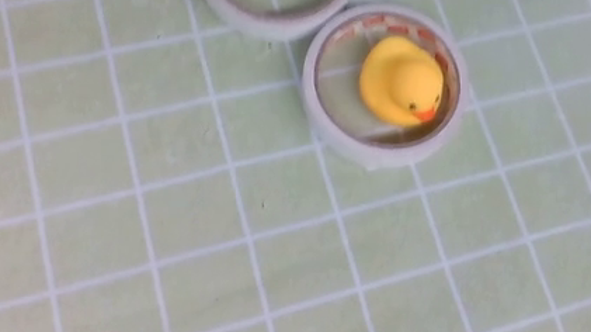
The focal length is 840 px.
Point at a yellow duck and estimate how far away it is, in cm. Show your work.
Location: (400, 80)
Edge pixels: (401, 37), (401, 125)
Span in pixels = 125 - 37 = 88 px
True span ≈ 5.1 cm
Depth = focal length × true span / span in pixels = 840 × 5.1 / 88 = 48.7 cm
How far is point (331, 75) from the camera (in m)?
0.487
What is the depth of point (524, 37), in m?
0.516
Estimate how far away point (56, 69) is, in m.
0.466
